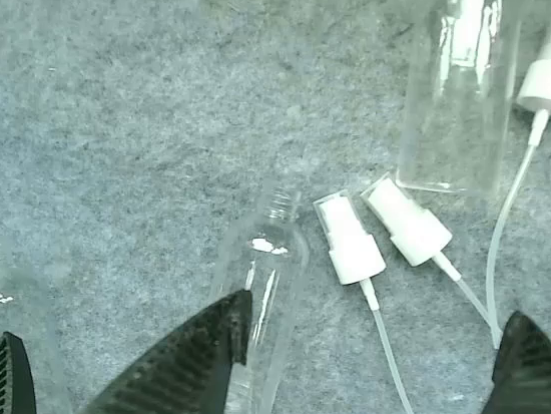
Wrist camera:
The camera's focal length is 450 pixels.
**What is the depth value of the spot at pixel (431, 267)? In m, please. Number only.**
0.216

**From where this photo was taken, how far away is the spot at pixel (372, 173)? In m, please. Number only.**
0.218

**Please tell me the depth of the spot at pixel (202, 337) as seen from the camera. In m, please. Number only.**
0.105

**If you measured straight from the spot at pixel (448, 53) to the spot at pixel (345, 57) with a ruler, what would you get? In m, please. Number only.**
0.047

**Estimate depth: the spot at pixel (68, 45). In m, please. Number only.**
0.238

**please estimate depth for the spot at pixel (345, 57)
In m, please. Number only.**
0.216

**Distance of the spot at pixel (202, 337) relative to the spot at pixel (68, 45)? In m, please. Number only.**
0.195

